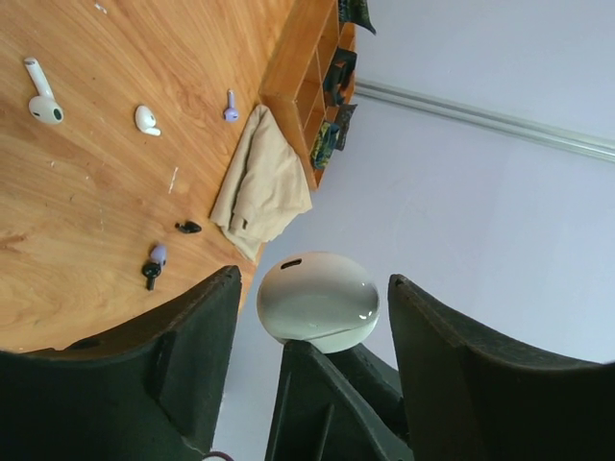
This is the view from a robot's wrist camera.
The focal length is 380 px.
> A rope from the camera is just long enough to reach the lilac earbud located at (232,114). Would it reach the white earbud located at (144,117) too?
yes
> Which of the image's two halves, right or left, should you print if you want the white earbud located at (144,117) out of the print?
right
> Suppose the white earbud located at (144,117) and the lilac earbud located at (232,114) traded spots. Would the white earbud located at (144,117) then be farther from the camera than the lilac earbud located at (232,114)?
yes
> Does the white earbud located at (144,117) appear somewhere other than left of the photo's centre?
no
